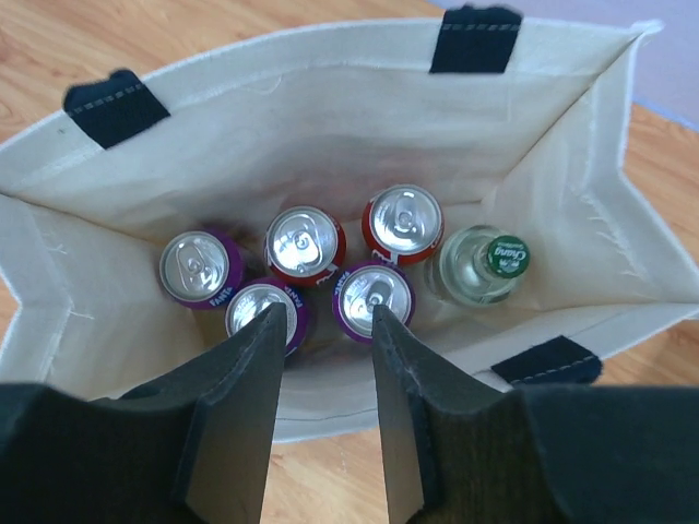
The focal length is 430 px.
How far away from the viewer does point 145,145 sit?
0.748 feet

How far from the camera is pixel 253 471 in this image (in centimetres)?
9.8

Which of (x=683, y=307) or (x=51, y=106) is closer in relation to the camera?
(x=683, y=307)

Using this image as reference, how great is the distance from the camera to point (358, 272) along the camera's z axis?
321 mm

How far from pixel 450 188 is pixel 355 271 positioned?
13.9 cm

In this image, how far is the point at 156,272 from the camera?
12.91 inches

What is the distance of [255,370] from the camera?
9.8 cm

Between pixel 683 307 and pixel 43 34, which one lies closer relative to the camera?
pixel 683 307

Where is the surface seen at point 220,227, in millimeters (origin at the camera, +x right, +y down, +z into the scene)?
(-113, -28, 379)

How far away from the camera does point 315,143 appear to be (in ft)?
0.963

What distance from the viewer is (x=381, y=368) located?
0.361 ft

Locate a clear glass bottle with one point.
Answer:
(480, 265)

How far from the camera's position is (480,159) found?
12.93 inches

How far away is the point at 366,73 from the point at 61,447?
223 mm

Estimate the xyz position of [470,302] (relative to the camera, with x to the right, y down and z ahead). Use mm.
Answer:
(90, 32, 309)

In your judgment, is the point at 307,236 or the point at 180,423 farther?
the point at 307,236

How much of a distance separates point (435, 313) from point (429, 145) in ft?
0.594

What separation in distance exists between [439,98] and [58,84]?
44.8 centimetres
